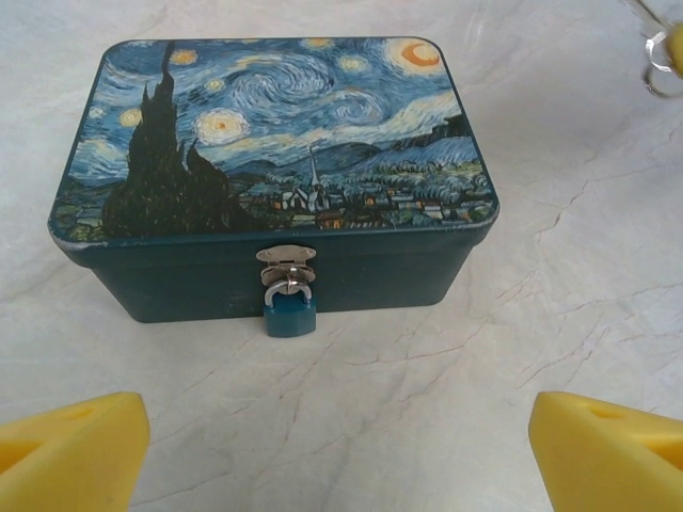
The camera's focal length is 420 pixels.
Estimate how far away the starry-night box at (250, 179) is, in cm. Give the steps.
Physical span ~ 17.3 cm
Opposite edges: (60, 182), (489, 176)
Span in the image = sqrt((489 - 60)**2 + (182 - 176)**2) = 429 px
Distance = focal length * physical span / span in the image = 420 * 17.3 / 429 = 16.9 cm
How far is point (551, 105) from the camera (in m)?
0.32
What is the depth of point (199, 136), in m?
0.18
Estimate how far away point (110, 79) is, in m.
0.20
